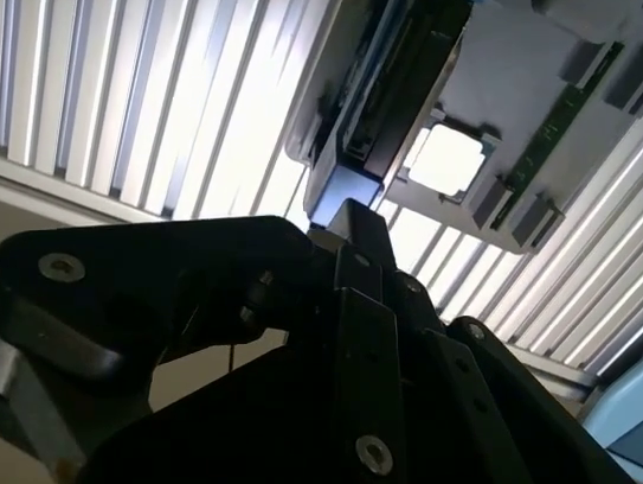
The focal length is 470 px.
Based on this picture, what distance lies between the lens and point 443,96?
0.978 feet

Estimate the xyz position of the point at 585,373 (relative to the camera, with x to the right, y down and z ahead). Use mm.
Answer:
(250, 124, 429)

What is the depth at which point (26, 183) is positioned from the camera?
349 mm

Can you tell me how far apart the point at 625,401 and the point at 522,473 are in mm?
424

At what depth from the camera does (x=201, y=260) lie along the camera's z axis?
3.59 inches

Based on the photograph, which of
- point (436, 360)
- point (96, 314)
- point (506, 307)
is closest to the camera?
point (96, 314)

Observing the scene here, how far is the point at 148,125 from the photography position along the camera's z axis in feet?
1.056

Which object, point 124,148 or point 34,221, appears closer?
point 124,148

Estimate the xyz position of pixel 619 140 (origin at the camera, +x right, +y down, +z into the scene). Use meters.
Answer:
(0.209, -0.071, 0.317)

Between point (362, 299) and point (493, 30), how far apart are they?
0.821 ft

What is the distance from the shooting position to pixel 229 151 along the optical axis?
0.329 m

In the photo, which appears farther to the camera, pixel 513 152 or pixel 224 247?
pixel 513 152

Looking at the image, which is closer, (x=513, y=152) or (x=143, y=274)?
(x=143, y=274)

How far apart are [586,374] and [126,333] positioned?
47.0 centimetres

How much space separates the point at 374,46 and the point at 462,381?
14.7cm

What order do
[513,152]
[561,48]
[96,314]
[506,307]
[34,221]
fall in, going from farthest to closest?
[506,307] → [34,221] → [513,152] → [561,48] → [96,314]

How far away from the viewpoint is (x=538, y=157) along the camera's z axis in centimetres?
30.1

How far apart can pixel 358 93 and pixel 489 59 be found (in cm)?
15.0

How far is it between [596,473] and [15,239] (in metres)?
0.107

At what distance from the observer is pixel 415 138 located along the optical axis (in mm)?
177

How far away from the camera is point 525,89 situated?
0.295m

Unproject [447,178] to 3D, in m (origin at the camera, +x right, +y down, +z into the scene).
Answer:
(0.085, -0.043, 0.313)

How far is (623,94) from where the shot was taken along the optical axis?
0.934 feet
